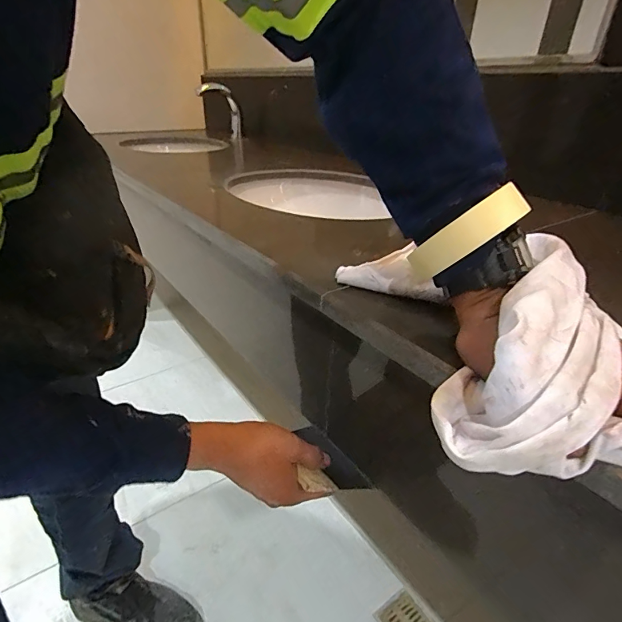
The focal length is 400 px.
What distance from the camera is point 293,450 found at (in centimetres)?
37.8

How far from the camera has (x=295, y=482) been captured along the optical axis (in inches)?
14.78

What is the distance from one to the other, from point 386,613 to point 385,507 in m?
0.24

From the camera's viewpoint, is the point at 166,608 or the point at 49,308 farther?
the point at 166,608

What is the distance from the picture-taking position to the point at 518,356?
0.21 m

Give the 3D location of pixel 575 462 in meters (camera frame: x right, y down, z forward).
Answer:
(0.141, 0.081, 0.216)

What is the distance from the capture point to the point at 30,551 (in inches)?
37.26

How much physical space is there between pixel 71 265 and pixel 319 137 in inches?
55.74

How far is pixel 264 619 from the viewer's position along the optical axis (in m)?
0.84

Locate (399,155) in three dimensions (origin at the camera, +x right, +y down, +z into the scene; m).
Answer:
(0.065, -0.114, 0.306)

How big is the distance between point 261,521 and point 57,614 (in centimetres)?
49.2

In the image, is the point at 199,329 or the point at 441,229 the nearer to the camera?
the point at 441,229

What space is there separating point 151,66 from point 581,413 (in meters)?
1.99

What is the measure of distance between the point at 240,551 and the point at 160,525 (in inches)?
9.01

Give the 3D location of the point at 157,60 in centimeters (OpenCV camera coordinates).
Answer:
(-63.2, -102.7, 169.4)

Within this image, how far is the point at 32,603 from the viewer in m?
0.82

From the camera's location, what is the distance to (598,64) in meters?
0.68

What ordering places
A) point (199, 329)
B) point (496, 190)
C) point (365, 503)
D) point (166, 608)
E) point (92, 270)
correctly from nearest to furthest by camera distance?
point (496, 190) < point (92, 270) < point (166, 608) < point (365, 503) < point (199, 329)

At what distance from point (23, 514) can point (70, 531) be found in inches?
19.19

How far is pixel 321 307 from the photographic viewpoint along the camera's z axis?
0.40 meters

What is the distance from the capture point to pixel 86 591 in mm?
721

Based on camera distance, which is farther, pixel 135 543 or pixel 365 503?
pixel 365 503

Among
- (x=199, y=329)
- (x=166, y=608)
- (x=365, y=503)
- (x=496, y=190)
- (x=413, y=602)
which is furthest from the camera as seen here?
(x=199, y=329)
